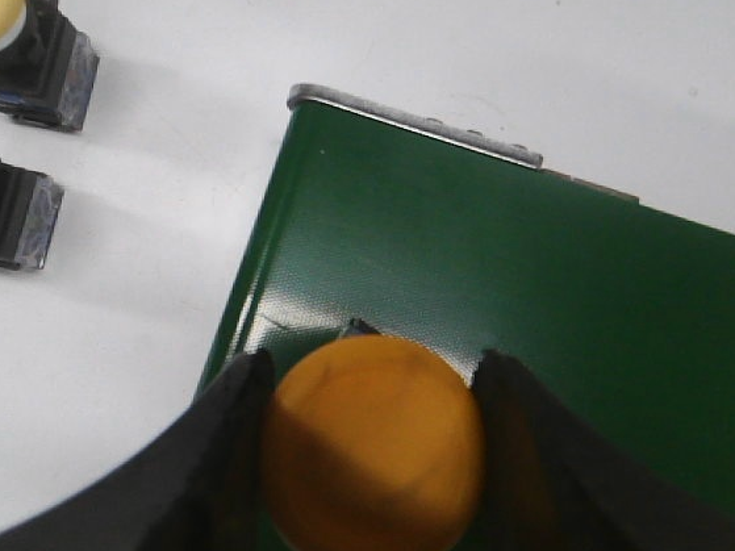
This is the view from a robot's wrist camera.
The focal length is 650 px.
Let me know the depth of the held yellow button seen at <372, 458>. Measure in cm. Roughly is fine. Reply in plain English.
10 centimetres, roughly.
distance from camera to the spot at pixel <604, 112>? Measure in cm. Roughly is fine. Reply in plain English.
I'd say 28 centimetres.
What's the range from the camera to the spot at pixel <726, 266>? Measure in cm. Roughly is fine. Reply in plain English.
It's 20 centimetres away.
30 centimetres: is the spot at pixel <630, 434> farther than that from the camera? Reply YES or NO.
NO
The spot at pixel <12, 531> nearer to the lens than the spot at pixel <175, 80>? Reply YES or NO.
YES
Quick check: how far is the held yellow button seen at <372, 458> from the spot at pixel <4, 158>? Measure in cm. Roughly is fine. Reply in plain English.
About 22 centimetres apart.
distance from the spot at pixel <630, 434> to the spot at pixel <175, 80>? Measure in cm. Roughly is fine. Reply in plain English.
~21 centimetres
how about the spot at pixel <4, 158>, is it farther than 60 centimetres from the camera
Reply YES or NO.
NO
